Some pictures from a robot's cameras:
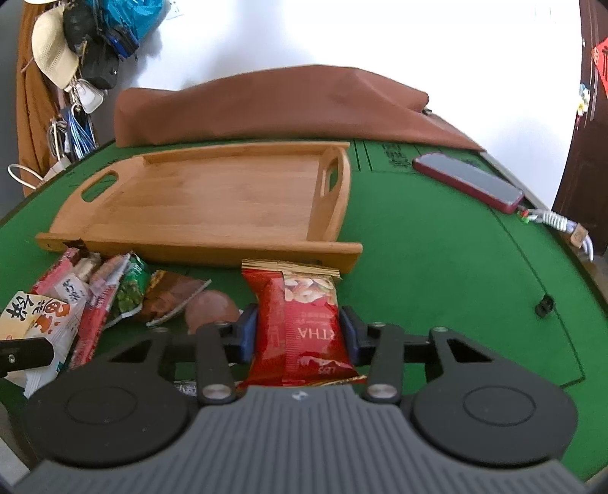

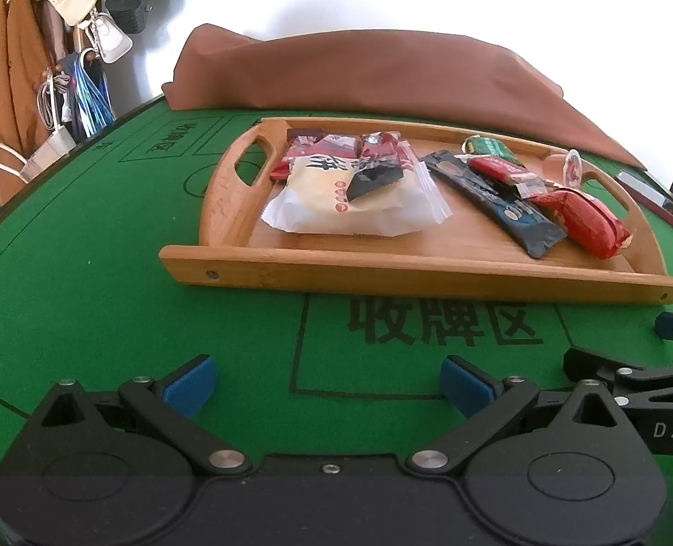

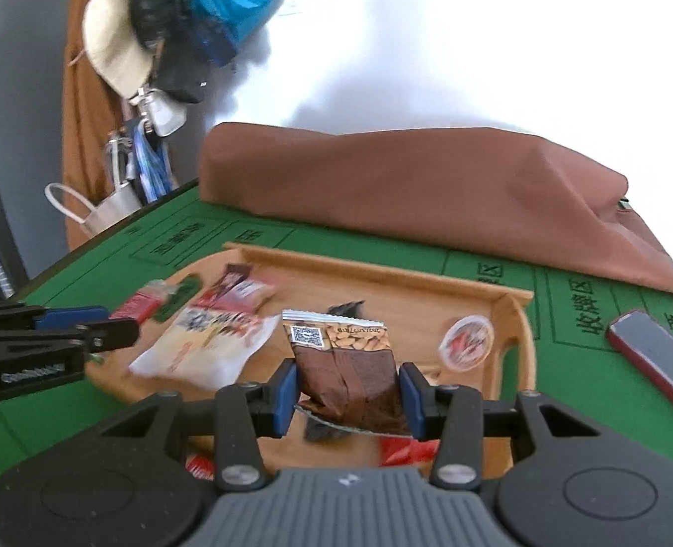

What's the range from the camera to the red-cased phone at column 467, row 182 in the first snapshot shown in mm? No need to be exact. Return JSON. {"estimate_mm": 320}
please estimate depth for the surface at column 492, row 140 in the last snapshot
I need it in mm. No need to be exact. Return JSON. {"estimate_mm": 545}
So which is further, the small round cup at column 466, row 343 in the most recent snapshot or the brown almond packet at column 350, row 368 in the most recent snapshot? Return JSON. {"estimate": "small round cup"}
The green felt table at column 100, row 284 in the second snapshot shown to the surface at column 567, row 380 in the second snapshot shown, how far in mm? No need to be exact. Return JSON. {"estimate_mm": 298}
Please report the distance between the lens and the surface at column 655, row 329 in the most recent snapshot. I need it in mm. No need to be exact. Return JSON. {"estimate_mm": 295}
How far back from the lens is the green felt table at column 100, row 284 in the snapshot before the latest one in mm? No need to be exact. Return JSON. {"estimate_mm": 201}
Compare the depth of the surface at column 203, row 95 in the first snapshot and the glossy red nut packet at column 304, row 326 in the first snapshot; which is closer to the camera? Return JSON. {"estimate": "glossy red nut packet at column 304, row 326 in the first snapshot"}
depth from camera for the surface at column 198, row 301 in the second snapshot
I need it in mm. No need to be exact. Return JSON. {"estimate_mm": 193}
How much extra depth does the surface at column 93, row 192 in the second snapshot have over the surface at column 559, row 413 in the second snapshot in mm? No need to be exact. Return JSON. {"estimate_mm": 239}
